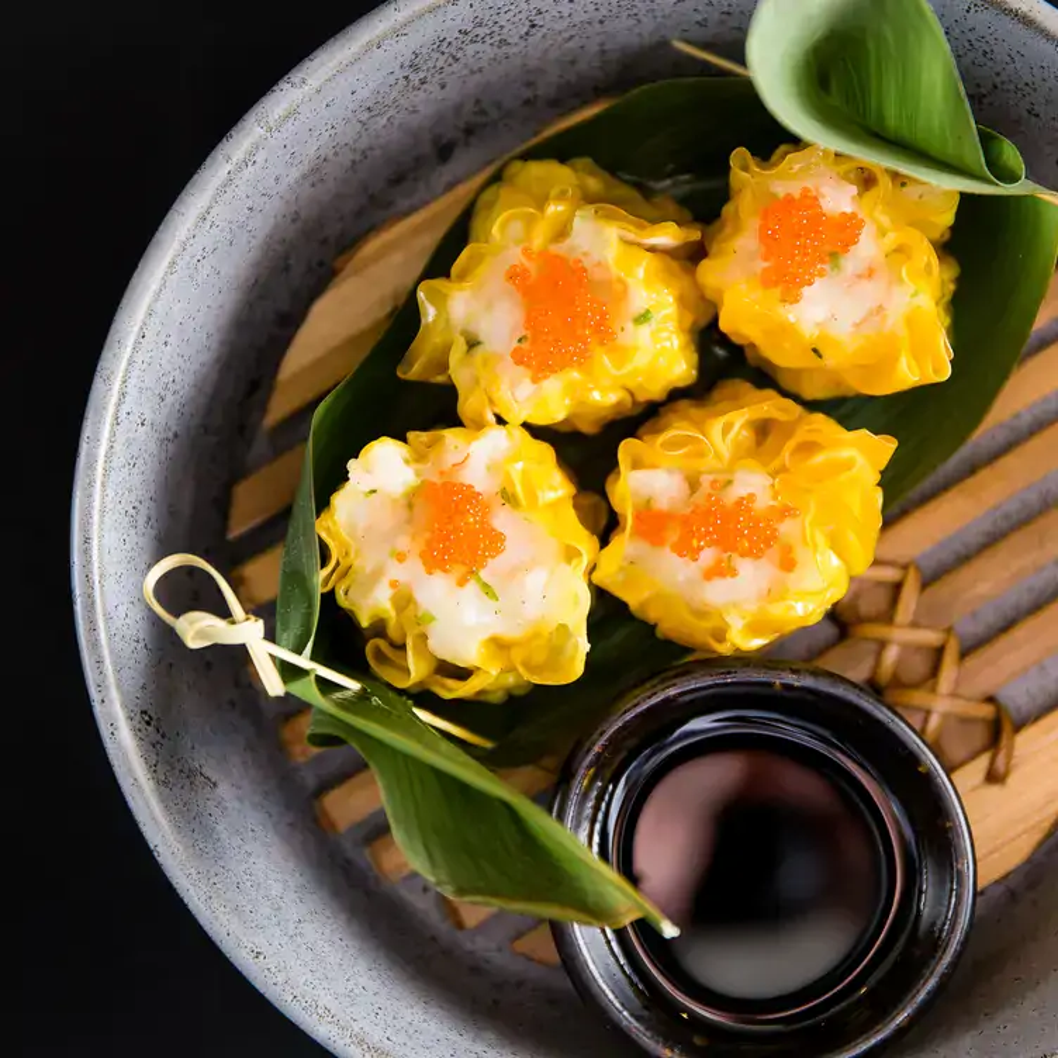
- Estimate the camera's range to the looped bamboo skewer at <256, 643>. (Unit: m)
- Looks like 0.298 m.
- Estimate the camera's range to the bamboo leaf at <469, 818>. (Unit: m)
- Looks like 0.298 m.
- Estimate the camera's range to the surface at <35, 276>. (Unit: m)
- Looks like 0.364 m.
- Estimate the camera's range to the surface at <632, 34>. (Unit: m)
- Looks like 0.326 m.
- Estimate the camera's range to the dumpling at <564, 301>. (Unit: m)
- Looks like 0.316 m.
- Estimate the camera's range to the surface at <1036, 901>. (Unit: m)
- Looks like 0.337 m.
